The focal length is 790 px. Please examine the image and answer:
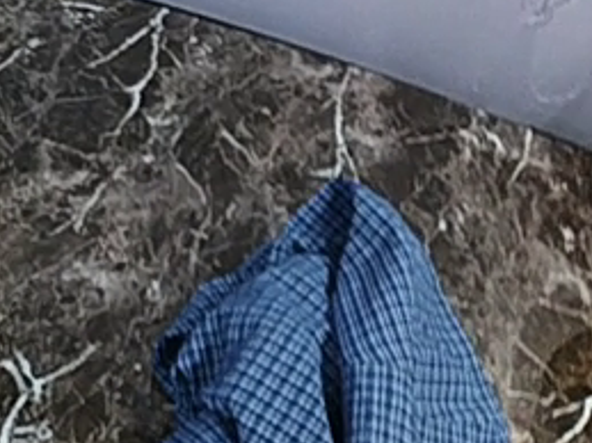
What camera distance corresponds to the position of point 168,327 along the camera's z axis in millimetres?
429

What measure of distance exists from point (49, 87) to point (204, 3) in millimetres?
215

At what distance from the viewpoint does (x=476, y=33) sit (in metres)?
0.696

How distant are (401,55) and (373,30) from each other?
0.036 metres

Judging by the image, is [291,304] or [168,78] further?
[168,78]

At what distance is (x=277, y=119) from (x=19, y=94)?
200 mm

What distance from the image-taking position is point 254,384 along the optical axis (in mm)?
346

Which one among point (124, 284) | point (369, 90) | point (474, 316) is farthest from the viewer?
point (369, 90)

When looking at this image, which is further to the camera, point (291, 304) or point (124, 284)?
point (124, 284)

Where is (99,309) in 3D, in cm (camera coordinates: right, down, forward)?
(-11.6, 5.2, 45.3)

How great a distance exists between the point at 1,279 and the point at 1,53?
0.767 feet

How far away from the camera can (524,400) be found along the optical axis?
0.475m

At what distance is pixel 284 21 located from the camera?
28.67 inches

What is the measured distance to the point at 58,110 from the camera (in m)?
0.564

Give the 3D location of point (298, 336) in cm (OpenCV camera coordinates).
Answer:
(0.1, 5.4, 36.6)

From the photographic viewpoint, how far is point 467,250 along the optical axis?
0.555m

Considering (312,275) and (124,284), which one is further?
(124,284)

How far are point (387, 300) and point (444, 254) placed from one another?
0.564 ft

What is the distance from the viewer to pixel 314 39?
0.734 m

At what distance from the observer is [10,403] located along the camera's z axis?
1.301ft

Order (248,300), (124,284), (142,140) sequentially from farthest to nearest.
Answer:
(142,140)
(124,284)
(248,300)

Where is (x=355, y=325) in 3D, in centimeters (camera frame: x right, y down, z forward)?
(3.0, 5.1, 38.4)

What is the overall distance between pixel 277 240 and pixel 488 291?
0.170 m
